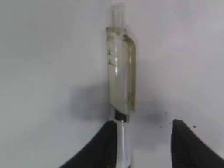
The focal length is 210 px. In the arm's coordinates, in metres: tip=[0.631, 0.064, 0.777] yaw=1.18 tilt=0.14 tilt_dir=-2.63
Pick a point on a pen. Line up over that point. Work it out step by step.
Pen: at (122, 91)
Where the gripper would land: (145, 126)
Gap right in the image ≈ -0.012 m
Gap up in the image ≈ 0.024 m
Image right, in the arm's axes = (cos(yaw), sin(yaw)) = (cos(1.18), sin(1.18)) = (0.381, 0.925)
Image up, in the arm's axes = (-sin(yaw), cos(yaw)) = (-0.925, 0.381)
Move = gap right · image right + gap up · image up = -0.012 · (0.381, 0.925) + 0.024 · (-0.925, 0.381) = (-0.027, -0.002) m
New position = tip + move = (0.631, 0.064) + (-0.027, -0.002) = (0.604, 0.062) m
Length of the move = √((-0.027)² + (-0.002)²) = 0.027 m
Lined up already (within 0.02 m)? 0.027 ≥ 0.02, so no
